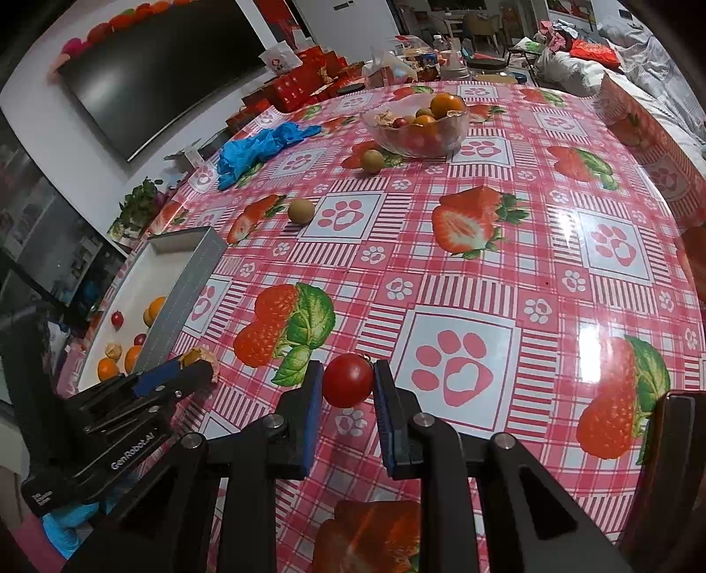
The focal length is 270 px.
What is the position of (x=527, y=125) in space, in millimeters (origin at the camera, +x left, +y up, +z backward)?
(-241, 234, -242)

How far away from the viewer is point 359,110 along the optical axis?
42.3 centimetres

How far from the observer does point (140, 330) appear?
0.28m

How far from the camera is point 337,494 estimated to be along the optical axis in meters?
0.13

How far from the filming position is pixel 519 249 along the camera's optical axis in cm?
16.5

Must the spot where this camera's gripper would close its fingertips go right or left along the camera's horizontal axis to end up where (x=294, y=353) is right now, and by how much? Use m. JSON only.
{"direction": "left", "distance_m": 0.038}

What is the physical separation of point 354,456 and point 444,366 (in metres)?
0.07

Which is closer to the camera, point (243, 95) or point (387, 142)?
point (387, 142)

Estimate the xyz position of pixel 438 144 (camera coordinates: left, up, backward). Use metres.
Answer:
(-0.095, 0.162, -0.233)

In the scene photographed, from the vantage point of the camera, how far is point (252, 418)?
6.71 inches

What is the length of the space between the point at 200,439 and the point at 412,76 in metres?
0.80

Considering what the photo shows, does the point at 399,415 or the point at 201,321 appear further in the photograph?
the point at 201,321

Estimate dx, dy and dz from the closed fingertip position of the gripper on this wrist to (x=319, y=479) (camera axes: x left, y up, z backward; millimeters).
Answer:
(16, -68, -5)

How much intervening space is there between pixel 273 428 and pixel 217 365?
15.4 centimetres

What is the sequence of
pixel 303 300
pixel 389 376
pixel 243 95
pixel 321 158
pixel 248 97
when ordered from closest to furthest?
pixel 389 376
pixel 303 300
pixel 321 158
pixel 248 97
pixel 243 95

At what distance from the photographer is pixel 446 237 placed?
0.19m

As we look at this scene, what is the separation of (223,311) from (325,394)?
0.558ft

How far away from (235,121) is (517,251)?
6.843 feet

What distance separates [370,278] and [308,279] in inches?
2.12

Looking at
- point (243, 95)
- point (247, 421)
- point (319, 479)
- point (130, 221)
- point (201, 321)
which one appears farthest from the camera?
point (243, 95)

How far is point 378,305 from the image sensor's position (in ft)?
0.61

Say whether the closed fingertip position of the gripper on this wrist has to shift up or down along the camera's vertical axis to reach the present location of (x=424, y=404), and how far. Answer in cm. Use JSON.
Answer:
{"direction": "down", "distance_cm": 2.1}

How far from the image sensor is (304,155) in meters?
0.37

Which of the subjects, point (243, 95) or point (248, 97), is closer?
point (248, 97)

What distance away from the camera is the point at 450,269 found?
0.18m

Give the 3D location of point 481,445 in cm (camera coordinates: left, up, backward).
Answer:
(-4.1, -4.4, -6.7)

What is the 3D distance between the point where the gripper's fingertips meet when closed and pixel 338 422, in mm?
42
